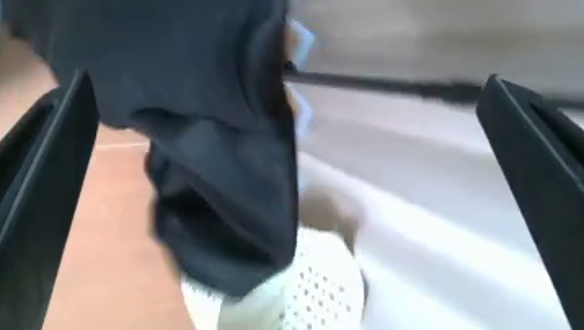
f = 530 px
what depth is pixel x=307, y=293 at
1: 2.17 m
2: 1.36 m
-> 2
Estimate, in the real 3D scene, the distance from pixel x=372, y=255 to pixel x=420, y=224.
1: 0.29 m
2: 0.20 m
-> 2
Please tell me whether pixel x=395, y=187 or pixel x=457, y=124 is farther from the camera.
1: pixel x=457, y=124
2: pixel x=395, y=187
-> 2
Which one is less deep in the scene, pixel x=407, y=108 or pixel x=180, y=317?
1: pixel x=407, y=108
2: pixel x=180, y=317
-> 1
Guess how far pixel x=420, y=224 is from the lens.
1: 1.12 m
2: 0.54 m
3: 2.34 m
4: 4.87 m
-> 1
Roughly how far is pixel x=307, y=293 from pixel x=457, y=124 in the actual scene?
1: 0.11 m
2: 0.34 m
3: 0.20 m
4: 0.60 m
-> 4
